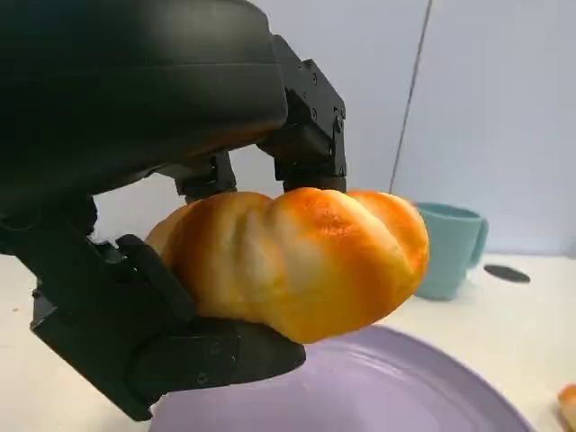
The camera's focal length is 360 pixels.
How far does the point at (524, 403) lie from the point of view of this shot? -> It's about 24.8 centimetres away.
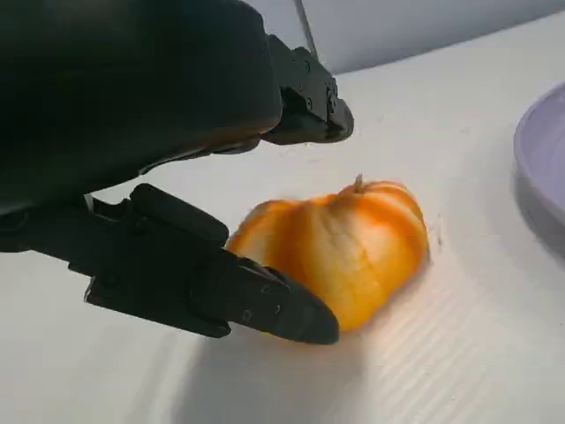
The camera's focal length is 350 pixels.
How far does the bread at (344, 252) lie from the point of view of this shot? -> It's about 15.5 centimetres away.
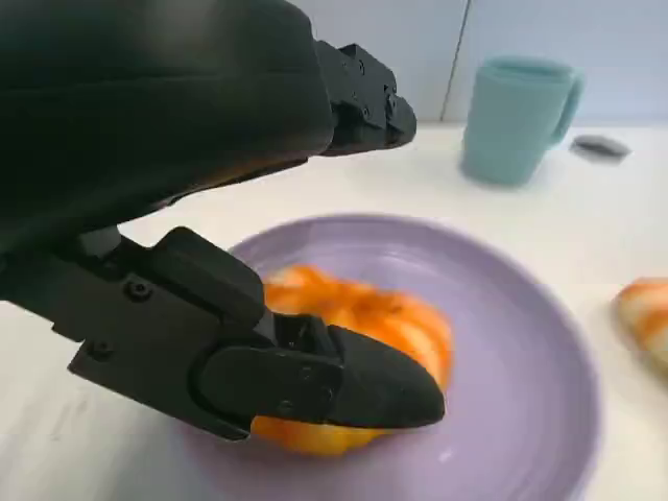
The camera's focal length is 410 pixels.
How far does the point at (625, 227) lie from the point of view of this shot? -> It's about 34.7 centimetres away.
